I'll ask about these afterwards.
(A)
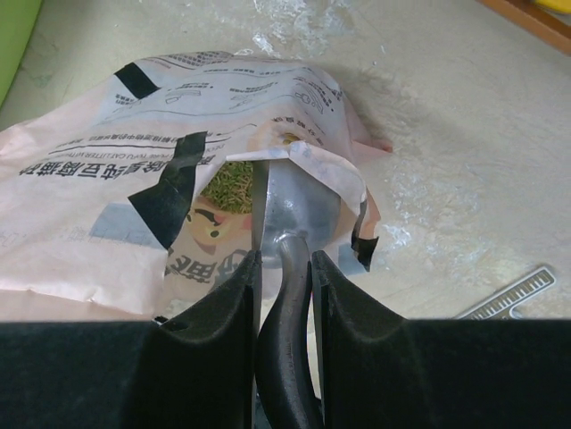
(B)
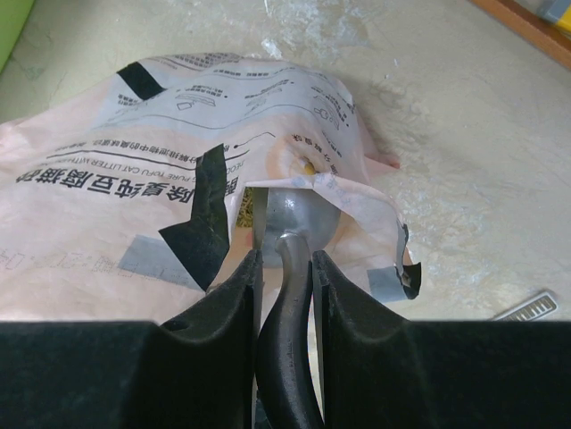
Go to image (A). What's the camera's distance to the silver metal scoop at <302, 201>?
Its depth is about 15.8 cm.
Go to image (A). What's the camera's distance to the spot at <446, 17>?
About 28.3 cm.
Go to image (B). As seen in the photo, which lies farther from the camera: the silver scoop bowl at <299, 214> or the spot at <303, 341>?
The silver scoop bowl at <299, 214> sits farther back.
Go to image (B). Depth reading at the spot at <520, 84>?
I'd say 28.2 cm.
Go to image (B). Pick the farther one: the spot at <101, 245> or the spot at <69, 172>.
The farther one is the spot at <69, 172>.
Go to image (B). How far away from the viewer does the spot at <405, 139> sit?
It's roughly 31.8 cm from the lens.
